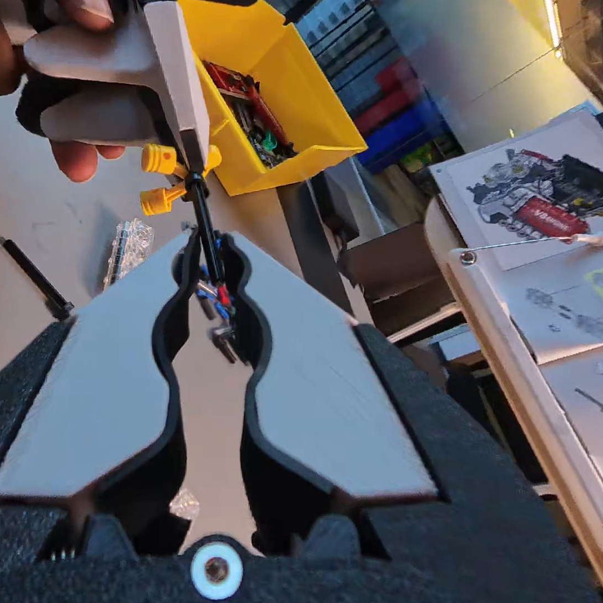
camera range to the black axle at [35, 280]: 8.2 inches.
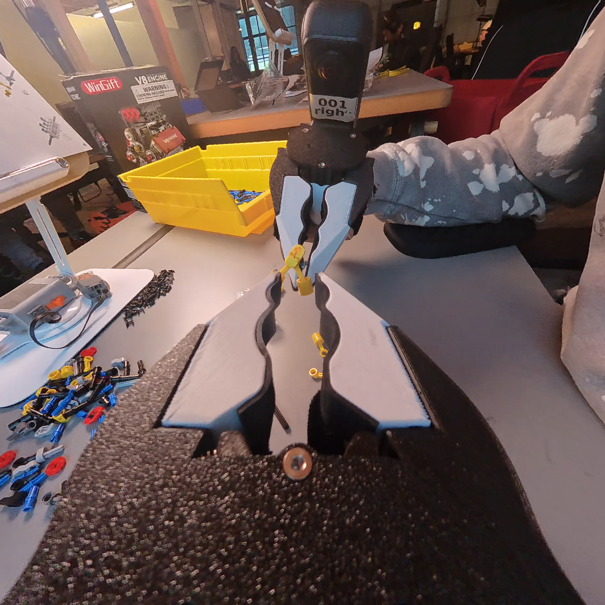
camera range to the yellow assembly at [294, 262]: 6.2 inches.
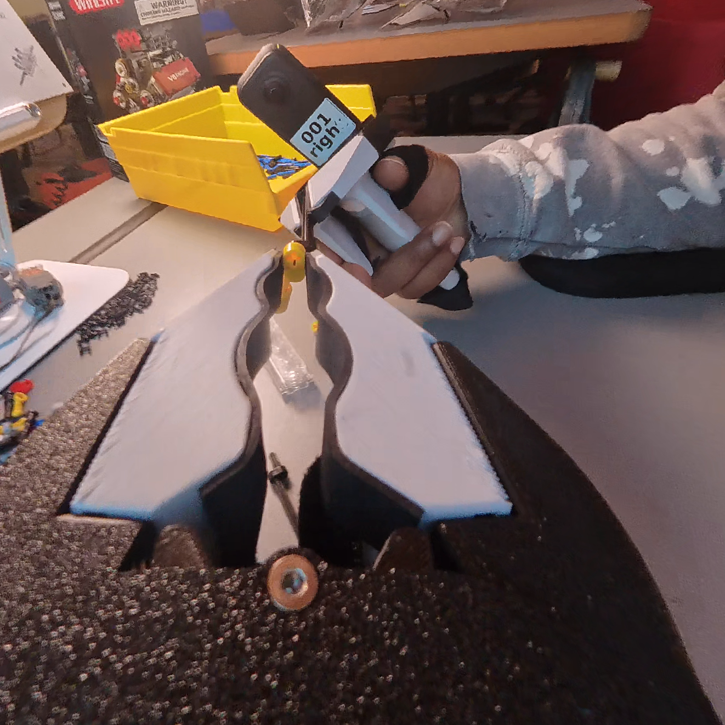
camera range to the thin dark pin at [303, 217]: 7.1 inches.
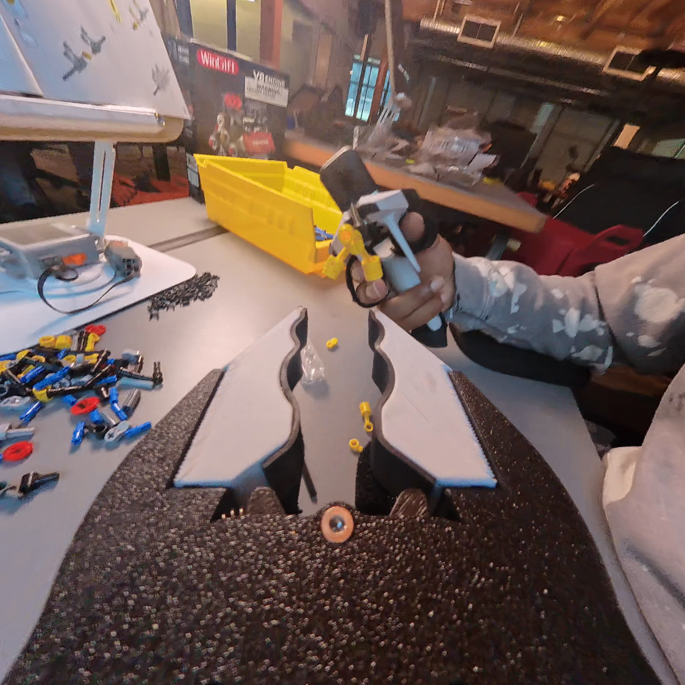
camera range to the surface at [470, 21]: 187.0 inches.
